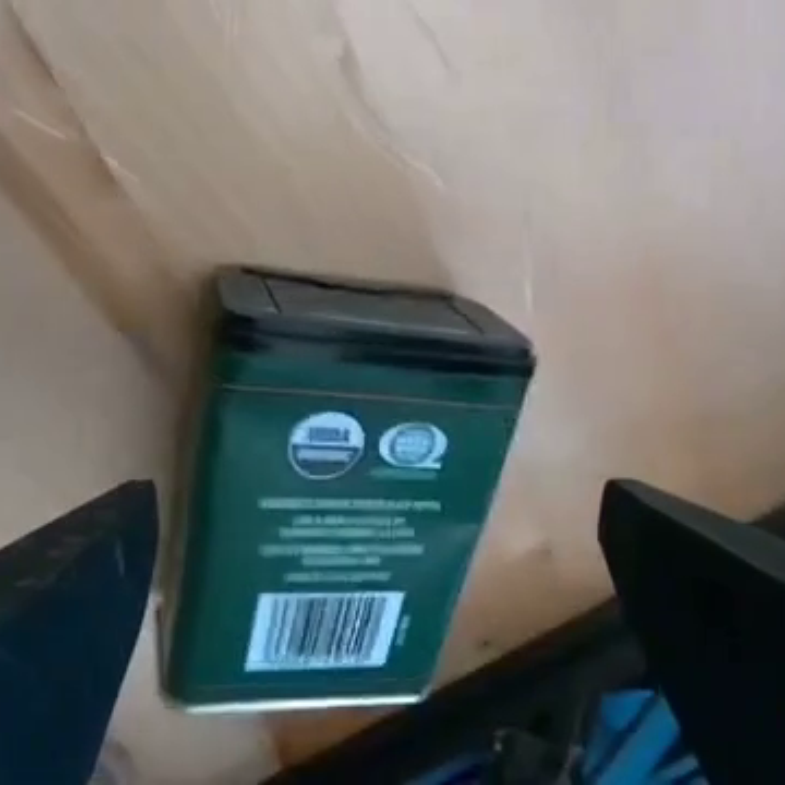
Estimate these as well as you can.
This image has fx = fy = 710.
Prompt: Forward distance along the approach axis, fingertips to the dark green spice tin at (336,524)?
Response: Around 16 millimetres to go.

